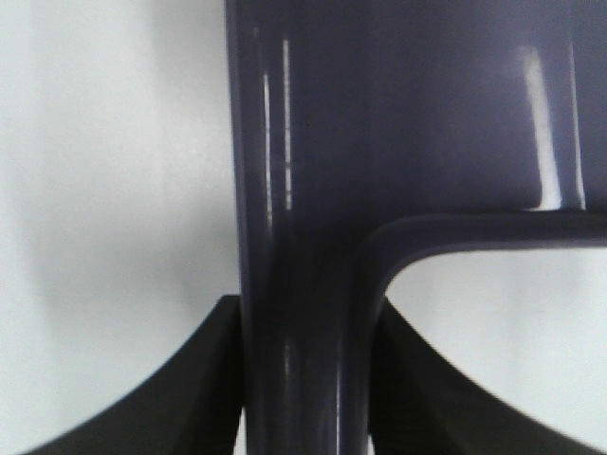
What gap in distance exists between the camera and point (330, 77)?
11.3cm

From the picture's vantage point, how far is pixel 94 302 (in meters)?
0.143

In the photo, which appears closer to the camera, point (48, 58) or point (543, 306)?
point (48, 58)

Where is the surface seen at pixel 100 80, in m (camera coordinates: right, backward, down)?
(-0.054, -0.127, -0.034)

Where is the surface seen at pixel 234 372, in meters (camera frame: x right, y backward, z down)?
(-0.015, -0.103, 0.036)

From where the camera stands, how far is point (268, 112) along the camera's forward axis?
0.114 meters

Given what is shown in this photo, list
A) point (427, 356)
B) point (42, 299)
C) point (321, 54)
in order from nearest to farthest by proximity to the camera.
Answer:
1. point (427, 356)
2. point (321, 54)
3. point (42, 299)

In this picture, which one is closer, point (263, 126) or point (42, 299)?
point (263, 126)

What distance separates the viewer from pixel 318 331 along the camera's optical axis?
12.5 centimetres

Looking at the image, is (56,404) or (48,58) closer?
(48,58)

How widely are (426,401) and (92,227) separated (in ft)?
0.345

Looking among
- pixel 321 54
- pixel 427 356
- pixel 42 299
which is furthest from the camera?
pixel 42 299

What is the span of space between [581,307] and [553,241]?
0.148 ft

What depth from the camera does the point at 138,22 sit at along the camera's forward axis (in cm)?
12.4

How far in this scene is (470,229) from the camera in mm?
124

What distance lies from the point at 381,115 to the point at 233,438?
0.273 feet

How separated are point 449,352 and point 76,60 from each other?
143mm

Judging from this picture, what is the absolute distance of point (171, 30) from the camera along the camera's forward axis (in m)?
0.125

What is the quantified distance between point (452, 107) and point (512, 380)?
100 millimetres

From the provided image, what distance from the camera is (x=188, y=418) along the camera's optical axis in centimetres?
6.8

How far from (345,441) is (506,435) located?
7.5 centimetres

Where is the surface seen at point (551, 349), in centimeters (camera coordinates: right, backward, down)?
(8.4, -16.0, 4.8)

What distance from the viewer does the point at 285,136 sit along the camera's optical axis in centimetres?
11.5
